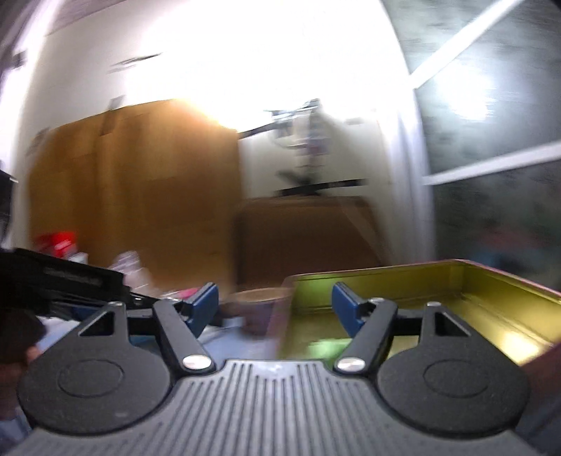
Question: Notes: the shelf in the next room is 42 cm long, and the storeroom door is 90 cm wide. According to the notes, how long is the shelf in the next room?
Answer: 42 cm

Question: how far away is the point at x=256, y=309 from the spot at pixel x=231, y=47
Report lengths in m.
Answer: 0.737

Question: i need the depth for the point at x=456, y=281
Report lengths in m.
Answer: 0.363

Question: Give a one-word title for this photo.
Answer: Gripper

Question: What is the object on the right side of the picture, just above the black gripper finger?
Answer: It is an open box with yellowish inner walls.

Question: Is the point at x=256, y=309 less than 0.2 m from the camera?
Answer: No.

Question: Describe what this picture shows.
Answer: A black gripper with blue-tipped parts is in front of an open container, with a brown wooden board and other blurry items against a white wall behind.

